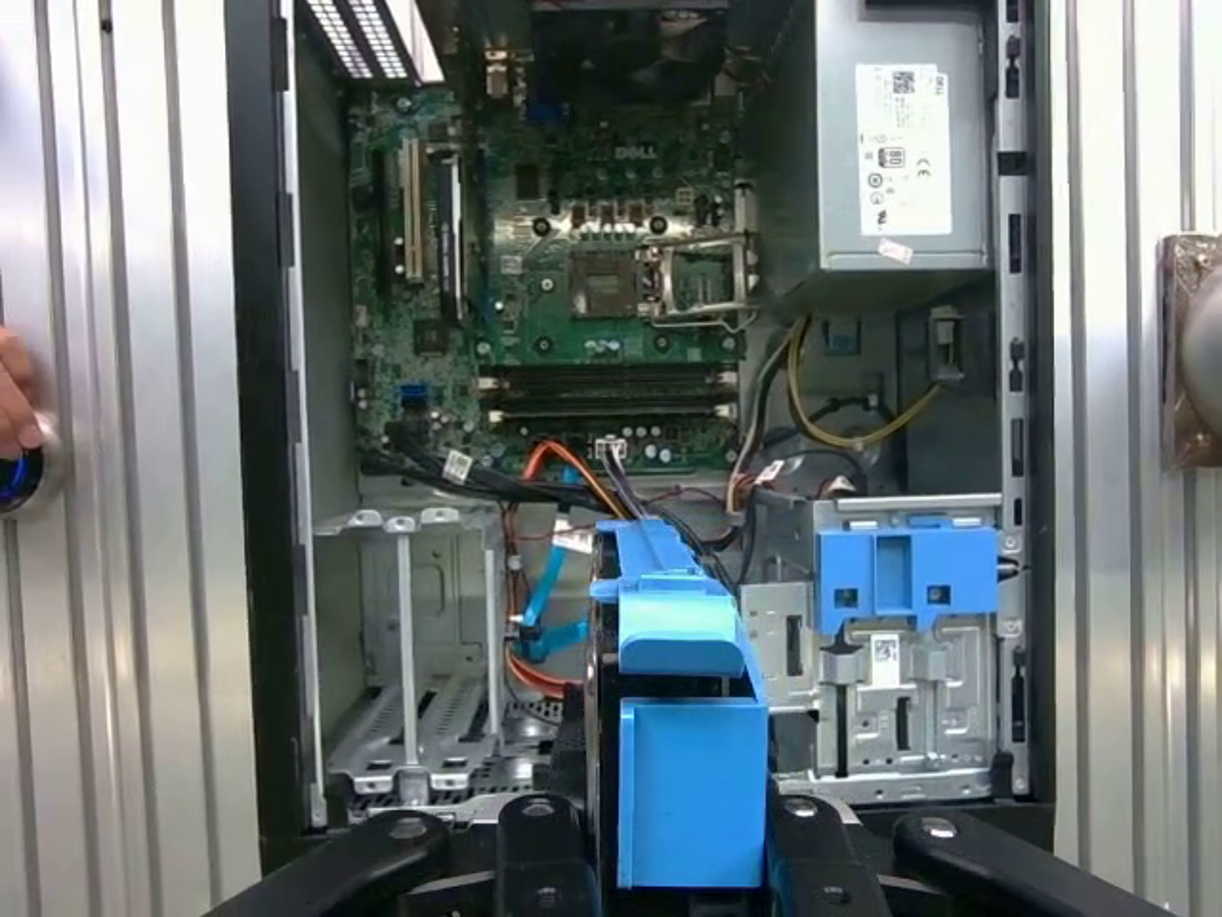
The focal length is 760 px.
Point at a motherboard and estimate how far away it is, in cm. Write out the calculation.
Position in the image: (554, 253)
Edge pixels: (353, 278), (749, 283)
Apparent span = sqrt((749 - 353)**2 + (283 - 278)**2) = 396 px
Physical span ~ 24.6 cm
Depth = focal length * physical span / apparent span = 760 * 24.6 / 396 = 47.2 cm
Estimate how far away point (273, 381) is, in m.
0.323
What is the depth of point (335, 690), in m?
0.416
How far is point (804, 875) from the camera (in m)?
0.094
